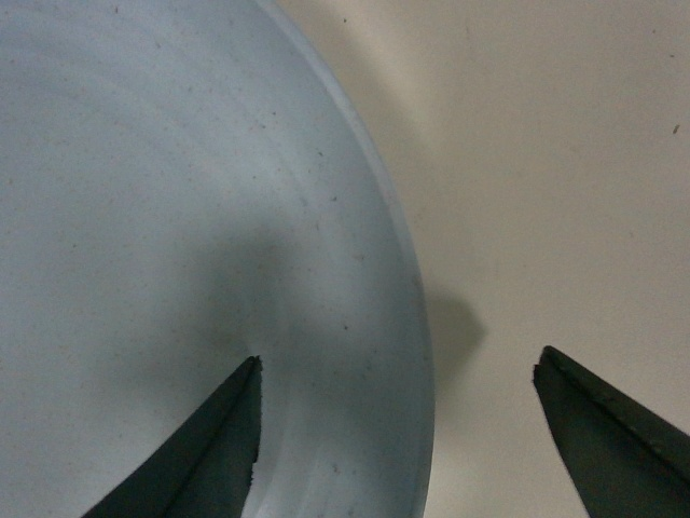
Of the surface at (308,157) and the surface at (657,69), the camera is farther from the surface at (657,69).
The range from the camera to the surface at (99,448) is 0.107 meters.
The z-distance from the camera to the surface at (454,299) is 0.115 meters.
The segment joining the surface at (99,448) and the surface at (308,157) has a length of 0.089 meters.
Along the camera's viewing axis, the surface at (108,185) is 0.106 meters out.
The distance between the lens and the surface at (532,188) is 0.116 meters.
